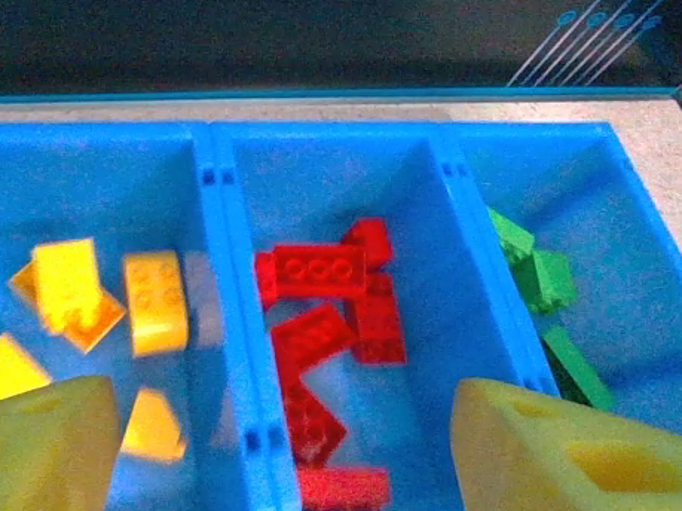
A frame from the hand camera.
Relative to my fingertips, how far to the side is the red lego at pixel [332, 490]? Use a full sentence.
Compared with the fingertips, the red lego at pixel [332, 490] sits off to the side by 28 mm to the right.

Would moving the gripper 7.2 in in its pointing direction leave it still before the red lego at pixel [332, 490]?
no

